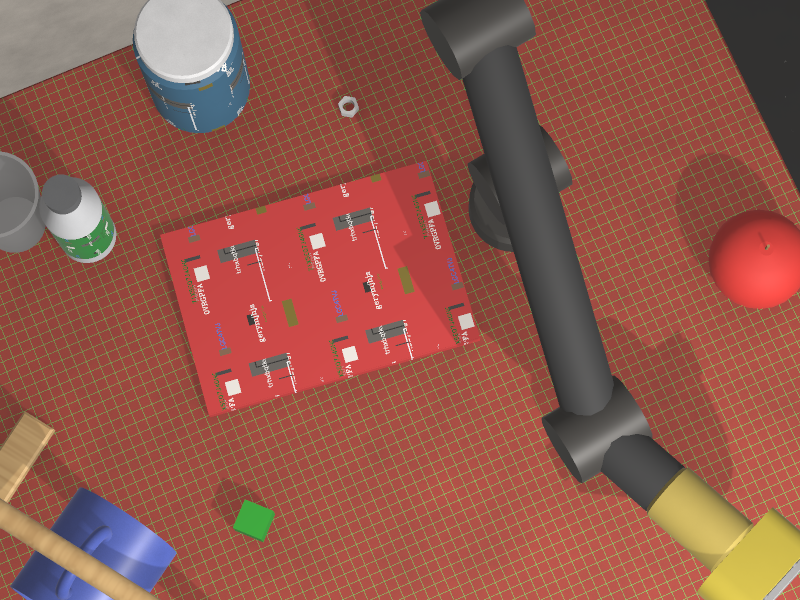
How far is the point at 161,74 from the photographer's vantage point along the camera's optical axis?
166.9 centimetres

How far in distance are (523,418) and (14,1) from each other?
0.696 m

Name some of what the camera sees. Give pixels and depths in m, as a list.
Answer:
- nut (347,100): 1.811 m
- mug (100,542): 1.497 m

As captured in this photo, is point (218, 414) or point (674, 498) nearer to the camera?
point (674, 498)

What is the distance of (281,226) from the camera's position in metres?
1.782

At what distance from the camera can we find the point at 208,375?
1755 mm

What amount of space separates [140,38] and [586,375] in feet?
1.506

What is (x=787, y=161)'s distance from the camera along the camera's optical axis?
2561 millimetres

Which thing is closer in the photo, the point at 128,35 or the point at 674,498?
the point at 674,498

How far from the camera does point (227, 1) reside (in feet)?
7.494

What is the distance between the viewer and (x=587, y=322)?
1.555 meters

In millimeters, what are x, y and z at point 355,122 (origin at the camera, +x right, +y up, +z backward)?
(-39, 157, -1812)

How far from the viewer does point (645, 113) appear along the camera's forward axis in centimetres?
181.3

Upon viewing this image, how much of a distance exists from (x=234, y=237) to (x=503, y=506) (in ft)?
1.076

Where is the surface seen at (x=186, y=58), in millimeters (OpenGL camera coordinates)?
(-174, 196, -1669)

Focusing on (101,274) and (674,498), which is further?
(101,274)

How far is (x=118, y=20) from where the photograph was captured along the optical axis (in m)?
2.205

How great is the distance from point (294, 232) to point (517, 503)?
302 millimetres
